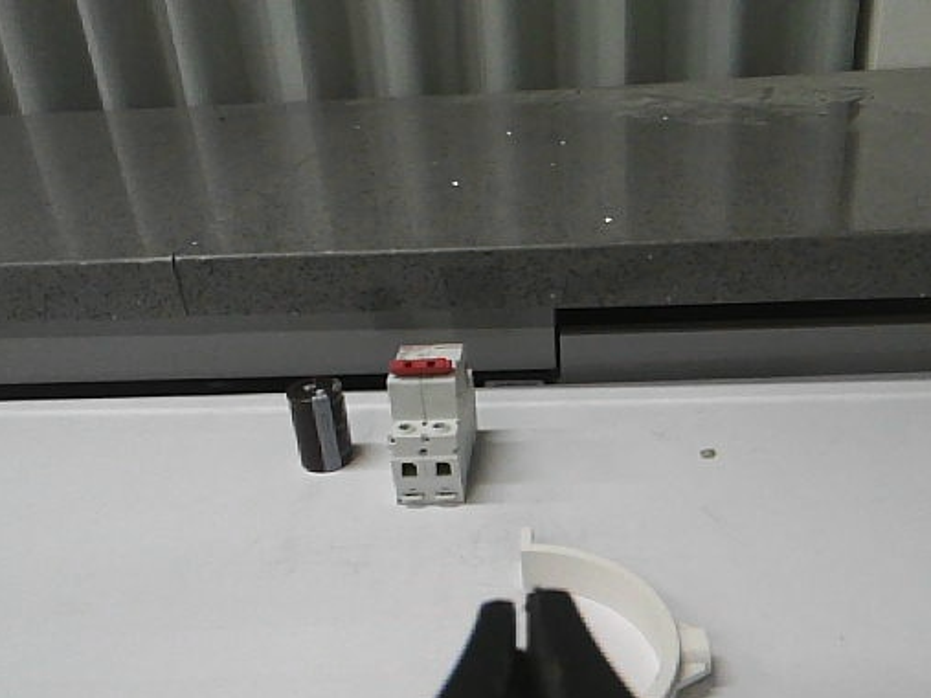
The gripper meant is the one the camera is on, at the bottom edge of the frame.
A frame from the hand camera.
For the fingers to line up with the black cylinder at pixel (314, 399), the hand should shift 4 in to the left.
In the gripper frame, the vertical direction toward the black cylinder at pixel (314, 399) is down.
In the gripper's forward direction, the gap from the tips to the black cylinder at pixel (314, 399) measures 14 in.
